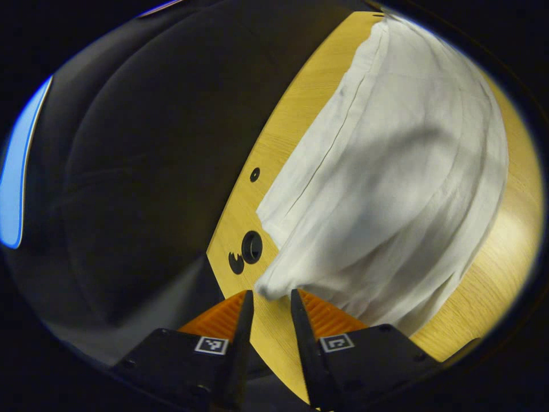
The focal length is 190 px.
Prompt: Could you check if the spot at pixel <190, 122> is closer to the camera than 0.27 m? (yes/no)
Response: Yes

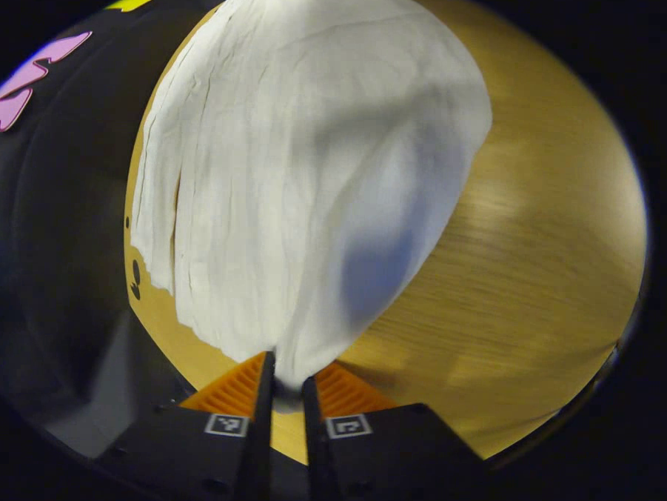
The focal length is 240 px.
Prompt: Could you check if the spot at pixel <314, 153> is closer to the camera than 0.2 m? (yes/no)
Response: Yes

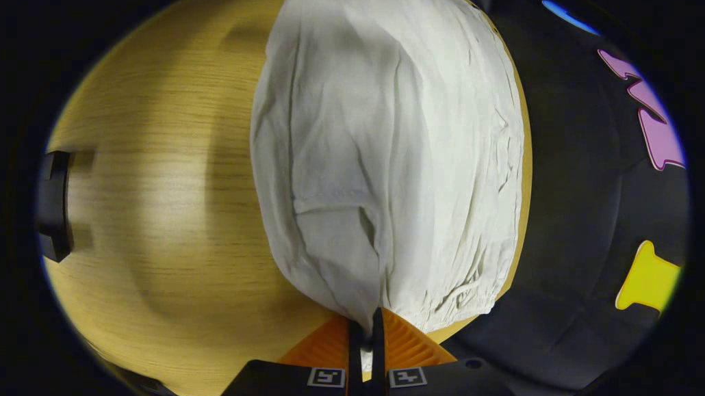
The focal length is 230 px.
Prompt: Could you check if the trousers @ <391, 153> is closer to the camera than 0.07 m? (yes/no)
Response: No

